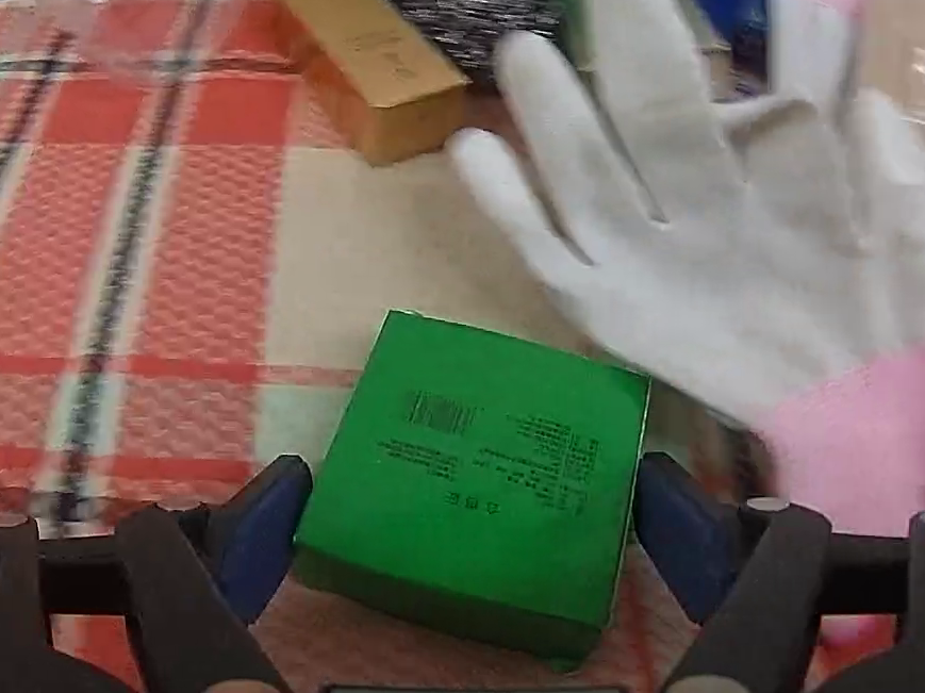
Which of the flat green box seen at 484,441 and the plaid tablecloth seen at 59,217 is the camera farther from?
plaid tablecloth

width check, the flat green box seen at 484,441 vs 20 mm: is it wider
yep

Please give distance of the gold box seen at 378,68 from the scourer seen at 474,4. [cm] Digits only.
4.0

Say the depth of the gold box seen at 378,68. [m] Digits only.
0.225

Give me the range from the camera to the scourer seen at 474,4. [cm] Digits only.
23.9

